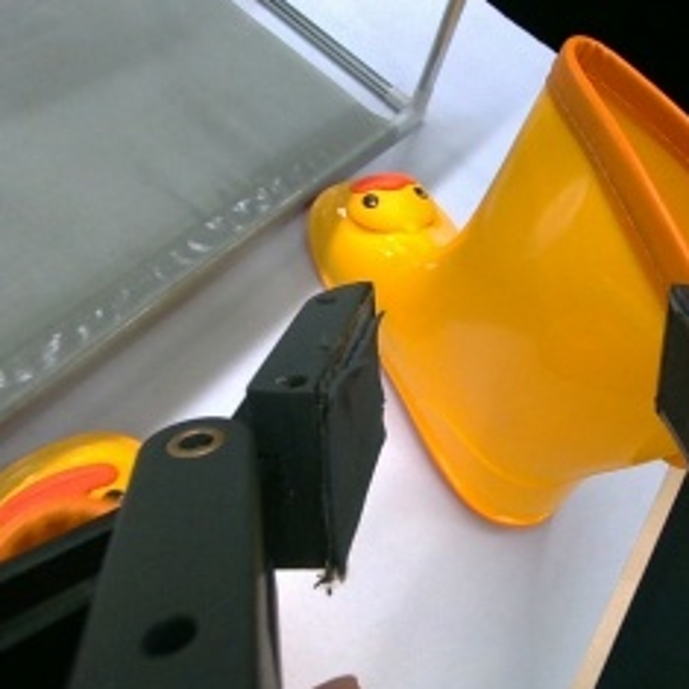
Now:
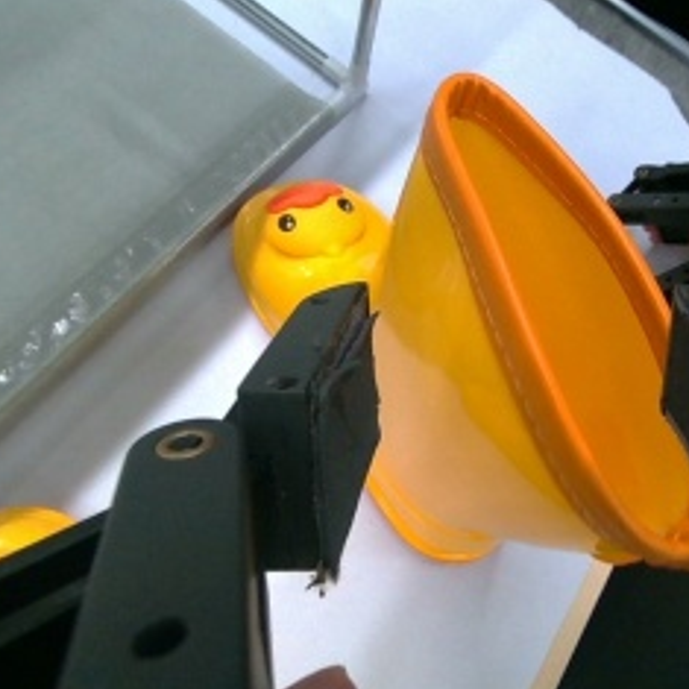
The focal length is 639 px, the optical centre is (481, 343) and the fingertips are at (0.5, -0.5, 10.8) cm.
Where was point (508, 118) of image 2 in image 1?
[625, 81]
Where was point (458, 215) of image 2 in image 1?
[601, 151]
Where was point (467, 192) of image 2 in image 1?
[611, 128]
